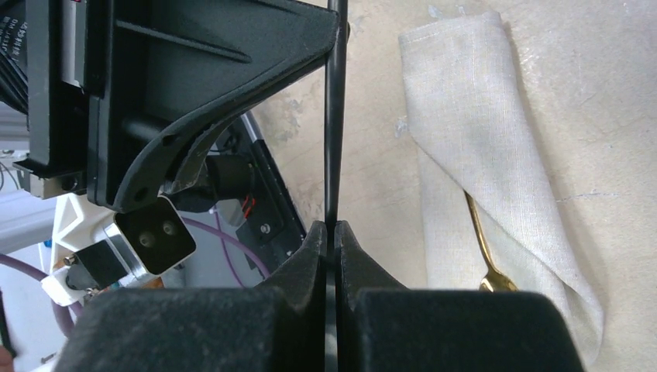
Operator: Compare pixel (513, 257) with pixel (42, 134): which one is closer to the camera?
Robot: Pixel (42, 134).
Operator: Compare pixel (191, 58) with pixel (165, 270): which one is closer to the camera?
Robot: Pixel (191, 58).
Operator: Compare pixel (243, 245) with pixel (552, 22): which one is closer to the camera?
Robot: Pixel (552, 22).
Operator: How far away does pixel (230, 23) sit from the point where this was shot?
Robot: 0.125 metres.
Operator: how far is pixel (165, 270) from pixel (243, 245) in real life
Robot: 0.325 metres.
